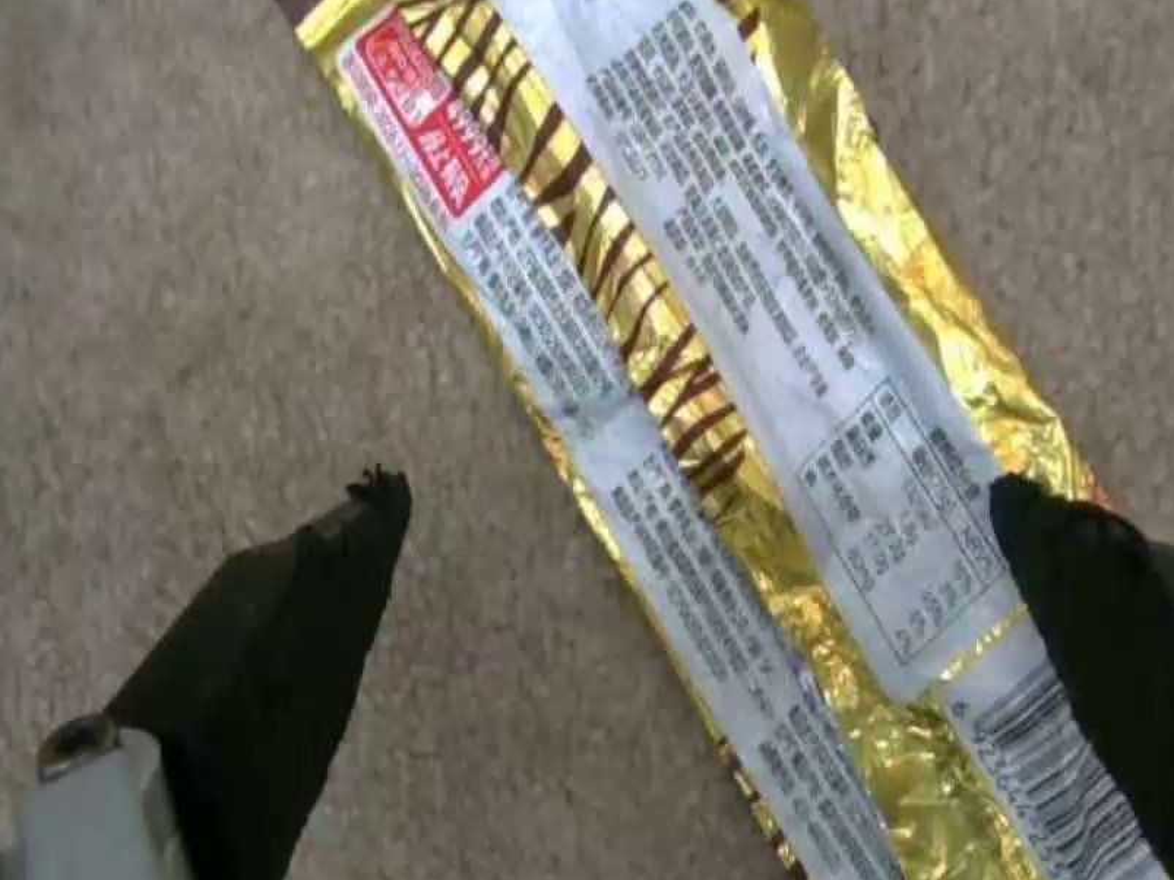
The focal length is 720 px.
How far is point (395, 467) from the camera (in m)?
0.13
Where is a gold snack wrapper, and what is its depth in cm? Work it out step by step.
Position in the image: (782, 408)
Edges: (603, 543), (984, 320)
Apparent size = √((984 − 603)² + (543 − 320)²) = 441 px
True size ≈ 7.3 cm
Depth = focal length × true size ÷ apparent size = 720 × 7.3 ÷ 441 = 11.9 cm
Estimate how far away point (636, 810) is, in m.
0.13
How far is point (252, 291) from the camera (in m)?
0.14
